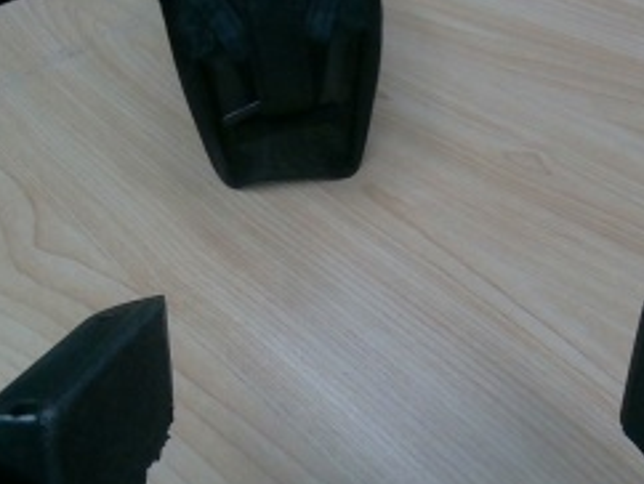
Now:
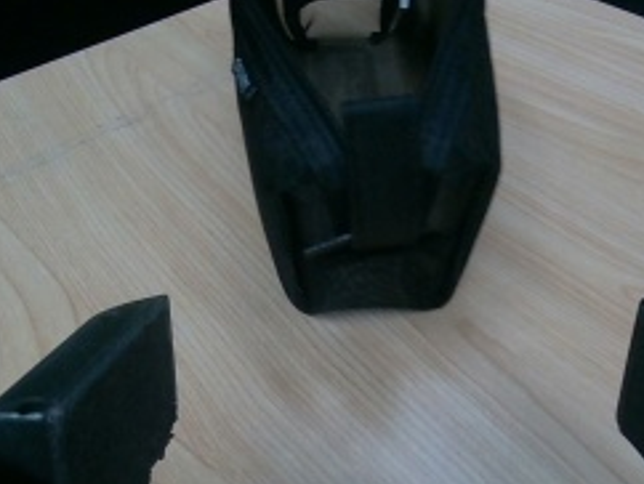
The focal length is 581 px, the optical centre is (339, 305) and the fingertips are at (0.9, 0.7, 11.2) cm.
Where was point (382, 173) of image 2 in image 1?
[277, 39]
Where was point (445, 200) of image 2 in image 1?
[336, 69]
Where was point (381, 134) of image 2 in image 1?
[273, 7]
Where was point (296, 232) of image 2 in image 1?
[215, 101]
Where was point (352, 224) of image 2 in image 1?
[259, 91]
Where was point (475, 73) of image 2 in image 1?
out of view
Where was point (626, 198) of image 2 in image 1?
[511, 87]
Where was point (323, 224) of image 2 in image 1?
[236, 92]
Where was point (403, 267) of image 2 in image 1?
[311, 139]
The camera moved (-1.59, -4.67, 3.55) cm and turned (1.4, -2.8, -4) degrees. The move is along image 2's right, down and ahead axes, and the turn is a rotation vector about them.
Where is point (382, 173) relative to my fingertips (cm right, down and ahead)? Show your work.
Same point in image 1: (277, 39)
Lens distortion: small
With the camera's turn undone = (277, 39) rotated by (-1.4, 2.8, 4) degrees = (324, 54)
Shift in y = 54 - 173 = -119 px
Pixels from centre = 54 - 305 = -251 px
Depth = (focal length × move down - pixels from centre × move ahead) / shift = (581 × (-4.67) - (-251) × 3.55) / (-119) = (-2713.27 - (-891.05)) / (-119) = -1822.22 / (-119) = 15.3 cm
Right of the camera = (x - centre x) × depth / focal length = (382 - 339) × 15.3 / 581 = 1.1 cm
Down from the camera = (y - centre y) × depth / focal length = (173 - 305) × 15.3 / 581 = -3.5 cm
From the fingertips = (right, down, depth) - fingertips = (1.1, -3.5, 15.3) - (0.9, 0.7, 11.2) = (0.2, -4.2, 4.1) cm
Between the fingers? no
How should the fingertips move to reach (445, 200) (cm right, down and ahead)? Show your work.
Same point in image 1: (336, 69)
Lens distortion: small
With the camera's turn undone = (336, 69) rotated by (-1.4, 2.8, 4) degrees = (380, 86)
Shift in y = 86 - 200 = -114 px
Pixels from centre = 86 - 305 = -219 px
Depth = (focal length × move down - pixels from centre × move ahead) / shift = (581 × (-4.67) - (-219) × 3.55) / (-114) = (-2713.27 - (-777.45)) / (-114) = -1935.82 / (-114) = 17.0 cm
Right of the camera = (x - centre x) × depth / focal length = (445 - 339) × 17.0 / 581 = 3.1 cm
Down from the camera = (y - centre y) × depth / focal length = (200 - 305) × 17.0 / 581 = -3.1 cm
From the fingertips = (right, down, depth) - fingertips = (3.1, -3.1, 17.0) - (0.9, 0.7, 11.2) = (2.2, -3.8, 5.8) cm
Between the fingers? no
